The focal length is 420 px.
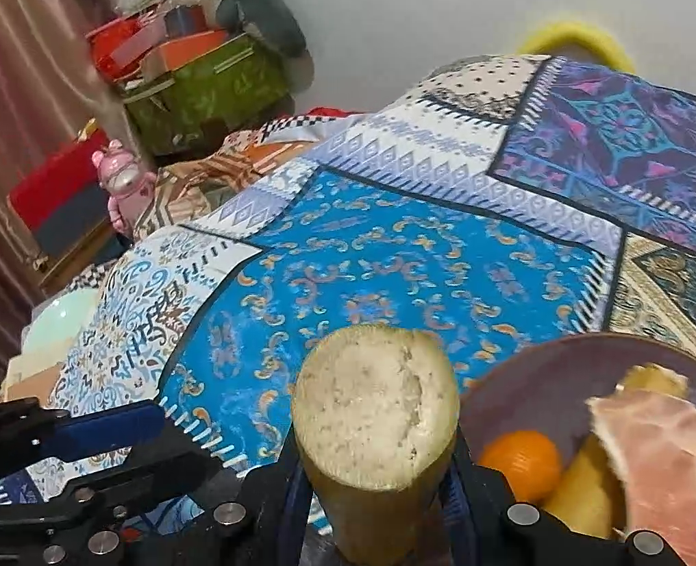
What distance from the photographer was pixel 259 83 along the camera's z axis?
53.89 inches

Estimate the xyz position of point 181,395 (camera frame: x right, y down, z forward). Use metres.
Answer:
(-0.105, 0.068, 0.245)

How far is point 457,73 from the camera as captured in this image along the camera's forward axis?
1.375 ft

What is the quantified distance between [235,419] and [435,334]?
0.412ft

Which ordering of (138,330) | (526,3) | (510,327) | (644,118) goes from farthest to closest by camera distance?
1. (526,3)
2. (644,118)
3. (138,330)
4. (510,327)

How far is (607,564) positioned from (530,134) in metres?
0.37

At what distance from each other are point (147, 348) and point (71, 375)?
9.6 cm

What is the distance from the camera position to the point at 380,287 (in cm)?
27.5

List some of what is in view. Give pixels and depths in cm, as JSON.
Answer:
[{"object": "fruit bowl", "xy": [555, 373], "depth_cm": 19.0}, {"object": "thick yellow stalk", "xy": [376, 427], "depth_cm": 7.3}, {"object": "grapefruit wedge", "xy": [670, 467], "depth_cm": 10.1}]

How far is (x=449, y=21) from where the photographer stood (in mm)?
1054

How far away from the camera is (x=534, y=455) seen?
0.15 metres

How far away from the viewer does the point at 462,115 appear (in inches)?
15.04

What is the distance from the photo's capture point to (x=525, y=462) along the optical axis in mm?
146

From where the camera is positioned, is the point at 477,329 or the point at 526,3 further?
the point at 526,3

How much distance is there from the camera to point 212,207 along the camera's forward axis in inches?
28.56

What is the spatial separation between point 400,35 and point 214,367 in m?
1.26

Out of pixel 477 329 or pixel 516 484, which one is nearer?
pixel 516 484

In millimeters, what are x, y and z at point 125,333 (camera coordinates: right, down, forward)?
(-162, 32, 276)
